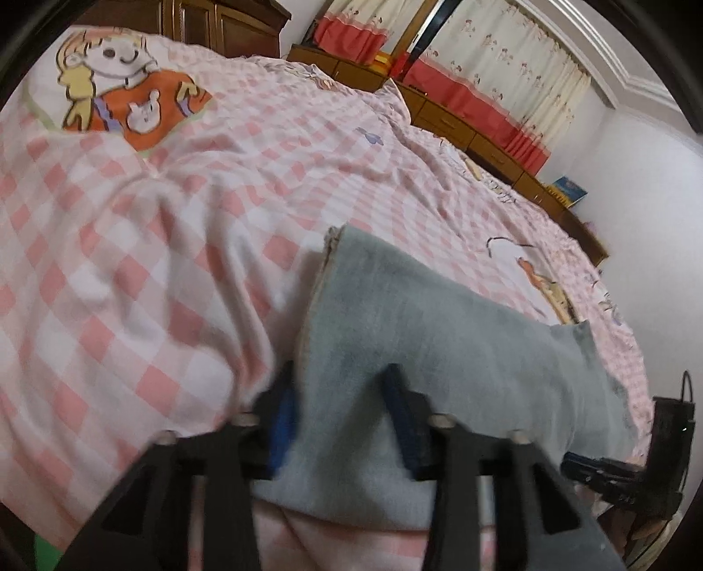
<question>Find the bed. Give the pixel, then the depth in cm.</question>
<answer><131, 263>, 10 cm</answer>
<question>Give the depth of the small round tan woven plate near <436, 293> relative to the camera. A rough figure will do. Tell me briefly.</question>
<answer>I can't see the small round tan woven plate here.</answer>
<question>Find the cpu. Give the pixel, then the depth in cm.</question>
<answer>This photo doesn't show any cpu.</answer>
